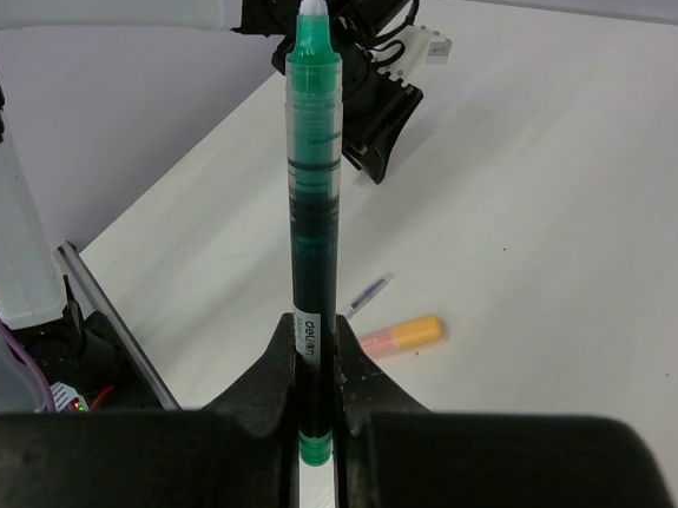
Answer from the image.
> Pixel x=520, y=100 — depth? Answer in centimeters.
about 56.8 cm
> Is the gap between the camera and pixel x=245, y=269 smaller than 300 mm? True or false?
false
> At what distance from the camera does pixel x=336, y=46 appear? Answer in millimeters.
about 410 mm
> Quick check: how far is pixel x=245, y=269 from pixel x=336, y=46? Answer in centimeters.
about 28.3 cm
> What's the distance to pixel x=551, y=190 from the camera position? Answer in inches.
about 19.0 in
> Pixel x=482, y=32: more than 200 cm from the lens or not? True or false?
false
